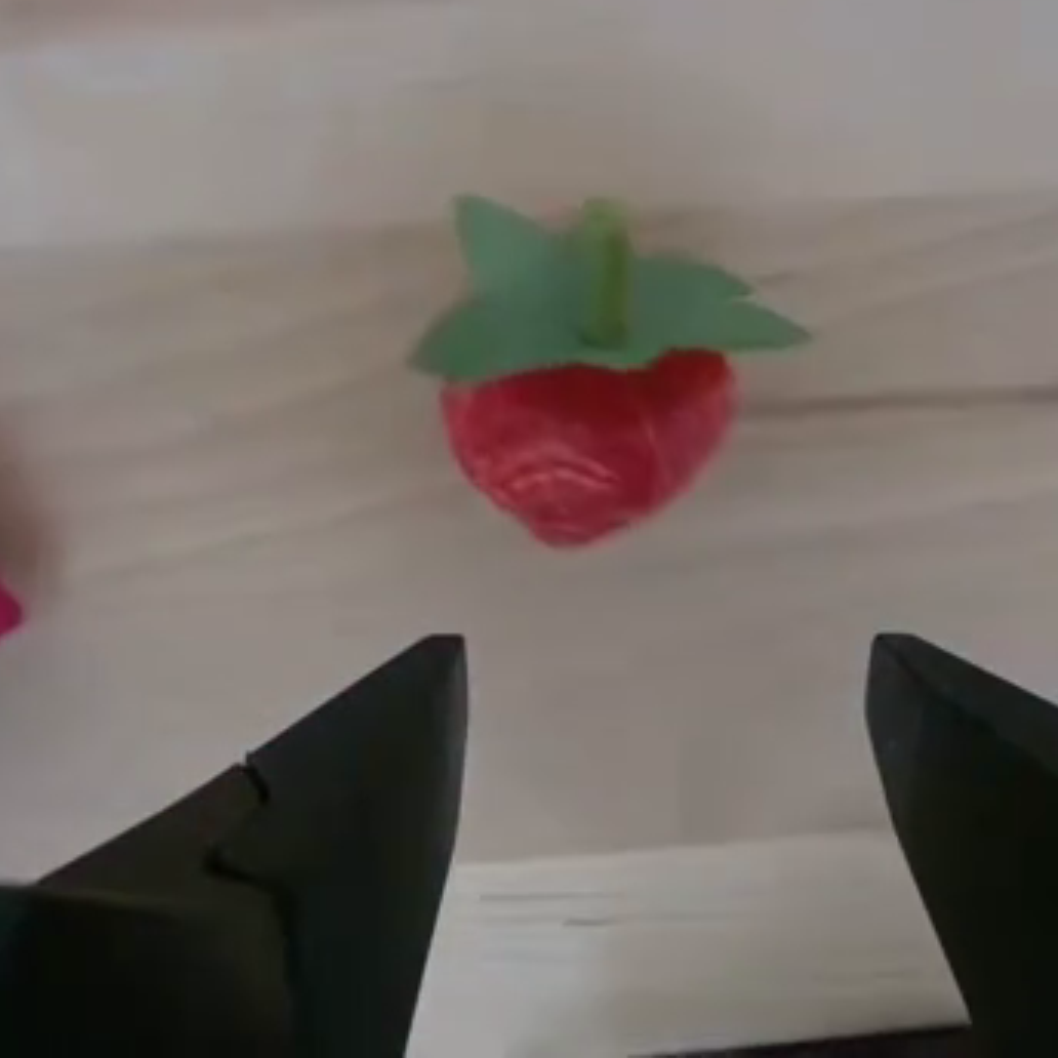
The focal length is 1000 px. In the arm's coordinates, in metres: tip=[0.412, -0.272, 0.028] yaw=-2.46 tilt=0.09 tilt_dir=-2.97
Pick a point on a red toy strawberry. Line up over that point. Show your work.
Red toy strawberry: pixel (585, 438)
Where the gripper would land: (644, 571)
Gap right in the picture ≈ -0.010 m
Gap up in the picture ≈ 0.029 m
Picture right, in the arm's axes = (cos(yaw), sin(yaw)) = (cos(-2.46), sin(-2.46)) = (-0.777, -0.630)
Picture up, in the arm's axes = (-sin(yaw), cos(yaw)) = (0.630, -0.777)
Move = gap right × picture right + gap up × picture up = -0.010 × (-0.777, -0.630) + 0.029 × (0.630, -0.777) = (0.026, -0.016) m
Target = tip + move = (0.412, -0.272) + (0.026, -0.016) = (0.438, -0.288) m
Length of the move = √(0.026² + (-0.016)²) = 0.031 m
Lined up before moving (within 0.02 m)? 0.031 ≥ 0.02, so no
